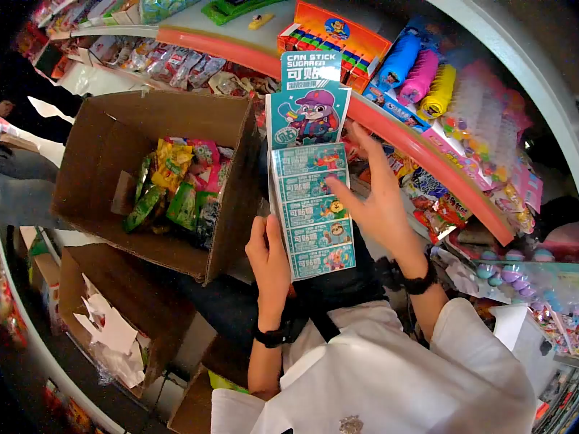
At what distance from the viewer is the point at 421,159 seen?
0.41 m

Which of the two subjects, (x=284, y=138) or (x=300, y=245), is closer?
(x=284, y=138)

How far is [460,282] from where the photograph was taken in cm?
82.0

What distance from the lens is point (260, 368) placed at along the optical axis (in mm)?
313

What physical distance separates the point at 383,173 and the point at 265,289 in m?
0.22

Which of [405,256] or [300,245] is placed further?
[300,245]

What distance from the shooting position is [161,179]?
0.70 m

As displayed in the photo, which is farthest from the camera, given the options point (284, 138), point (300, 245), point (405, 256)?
point (300, 245)

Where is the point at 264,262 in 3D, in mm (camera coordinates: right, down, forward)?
(-35, 62, 298)

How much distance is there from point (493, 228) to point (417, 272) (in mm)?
390

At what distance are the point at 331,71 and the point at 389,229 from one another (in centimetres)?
20.1

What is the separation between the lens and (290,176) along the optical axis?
31.7 cm

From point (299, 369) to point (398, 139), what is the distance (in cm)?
47.5

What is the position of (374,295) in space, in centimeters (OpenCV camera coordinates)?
(17.2, 16.2, 41.4)

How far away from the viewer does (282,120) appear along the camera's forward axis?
0.26 metres

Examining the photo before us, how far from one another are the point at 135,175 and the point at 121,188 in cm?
8.0

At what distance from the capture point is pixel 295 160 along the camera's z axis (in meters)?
0.31

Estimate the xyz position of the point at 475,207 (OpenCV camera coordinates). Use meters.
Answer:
(0.450, -0.024, 0.400)

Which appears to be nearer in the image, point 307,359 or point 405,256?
point 405,256

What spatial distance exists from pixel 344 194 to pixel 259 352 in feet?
0.92

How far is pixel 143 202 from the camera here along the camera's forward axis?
2.285 feet

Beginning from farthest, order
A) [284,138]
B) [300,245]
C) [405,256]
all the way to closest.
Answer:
[300,245] > [284,138] > [405,256]

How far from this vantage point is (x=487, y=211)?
0.39 m
